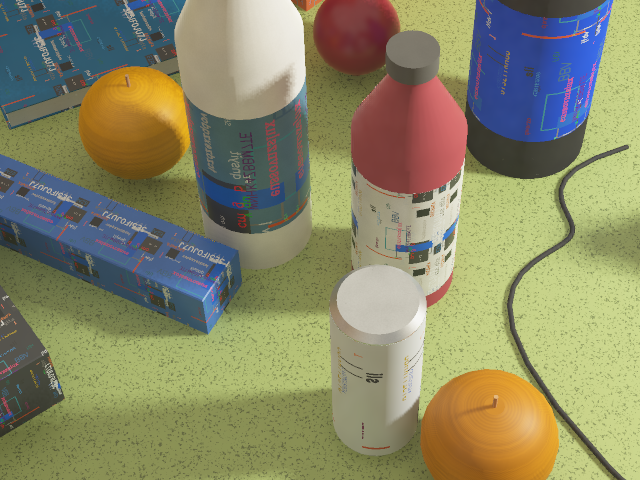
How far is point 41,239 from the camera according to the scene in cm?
84.5

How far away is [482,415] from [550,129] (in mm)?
246

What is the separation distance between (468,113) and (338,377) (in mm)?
268

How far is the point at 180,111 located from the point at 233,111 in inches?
5.76

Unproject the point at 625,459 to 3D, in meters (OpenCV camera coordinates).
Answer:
(0.187, 0.134, 0.771)

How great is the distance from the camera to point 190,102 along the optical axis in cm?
75.7

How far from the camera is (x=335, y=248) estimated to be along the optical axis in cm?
87.4

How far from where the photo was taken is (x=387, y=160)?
2.380ft

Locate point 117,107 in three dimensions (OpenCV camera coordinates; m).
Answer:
(-0.138, -0.091, 0.861)

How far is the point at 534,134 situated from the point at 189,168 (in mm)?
250

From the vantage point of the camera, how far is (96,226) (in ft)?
2.757

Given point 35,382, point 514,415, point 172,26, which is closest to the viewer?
point 514,415

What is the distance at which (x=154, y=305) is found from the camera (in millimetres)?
838

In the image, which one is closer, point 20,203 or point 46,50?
point 20,203

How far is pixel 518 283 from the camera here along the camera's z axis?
0.850 metres

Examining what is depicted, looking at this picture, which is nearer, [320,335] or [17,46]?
[320,335]

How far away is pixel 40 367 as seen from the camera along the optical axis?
30.16 inches

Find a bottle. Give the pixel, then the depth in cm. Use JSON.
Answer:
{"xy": [408, 168], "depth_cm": 72.4}
